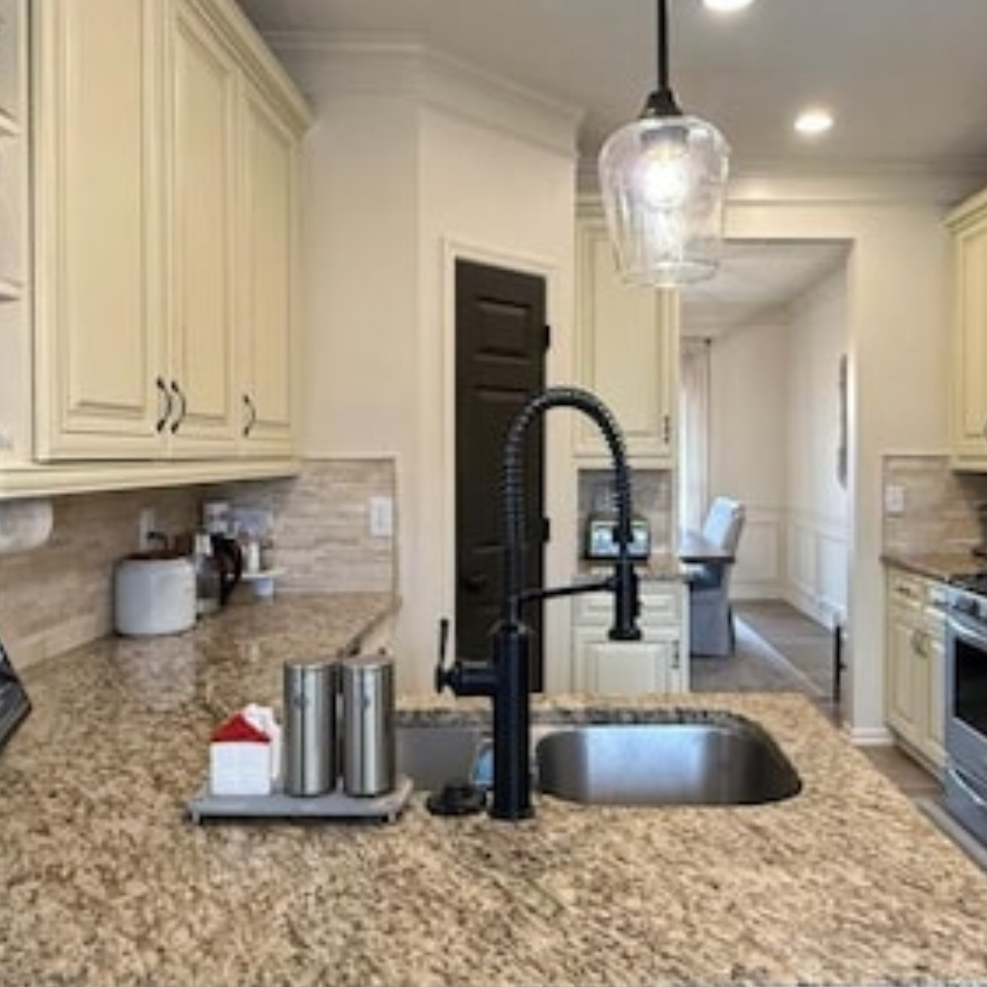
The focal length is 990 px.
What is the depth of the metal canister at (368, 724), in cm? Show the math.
Endpoints: (367, 653), (369, 797)
True size ≈ 18.5 cm
Apparent size = √((369 - 367)² + (797 - 653)²) = 144 px
Distance = focal length × true size / apparent size = 990 × 18.5 / 144 = 127.2 cm
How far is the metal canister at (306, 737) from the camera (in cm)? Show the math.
Endpoints: (310, 660), (309, 798)
True size ≈ 17.7 cm
Apparent size = √((310 - 309)² + (798 - 660)²) = 138 px
Distance = focal length × true size / apparent size = 990 × 17.7 / 138 = 127.0 cm
